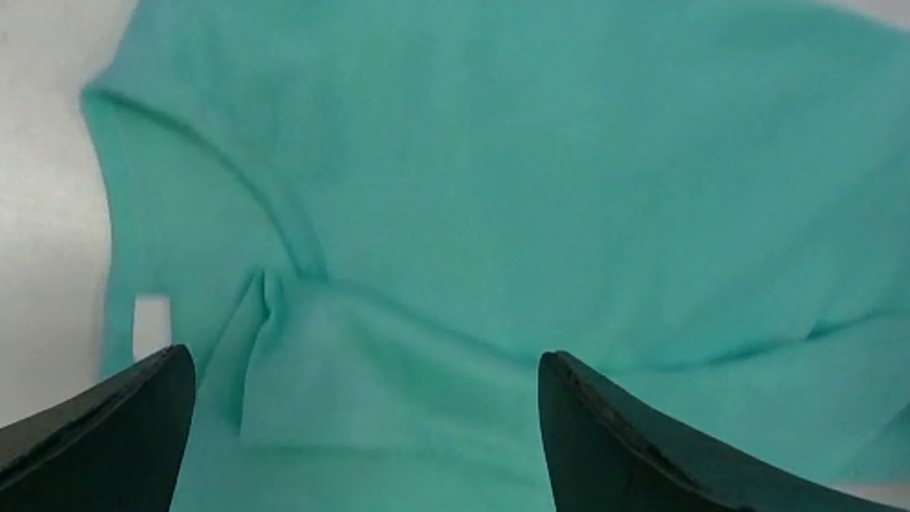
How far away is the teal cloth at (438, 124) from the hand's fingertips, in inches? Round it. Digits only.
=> 8
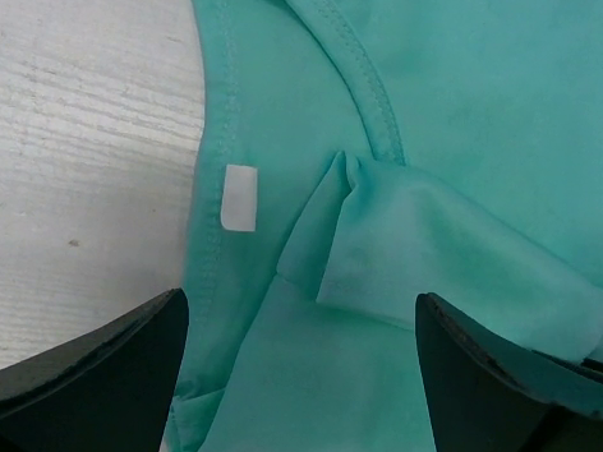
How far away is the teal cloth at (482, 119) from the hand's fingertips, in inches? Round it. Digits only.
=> 5
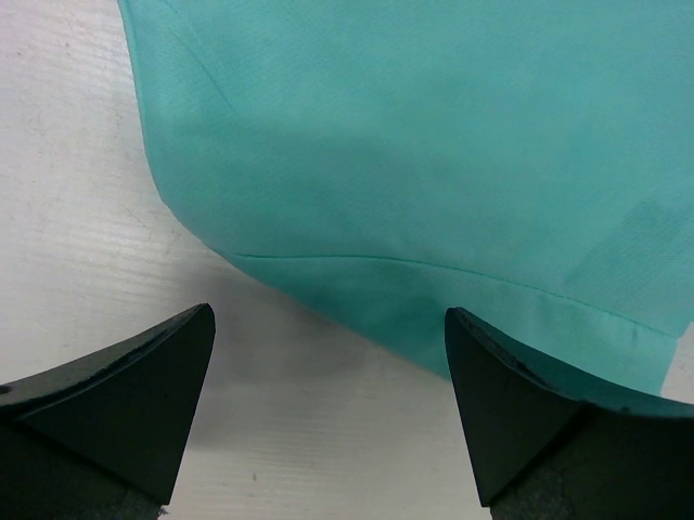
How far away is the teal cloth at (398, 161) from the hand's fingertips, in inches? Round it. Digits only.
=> 2
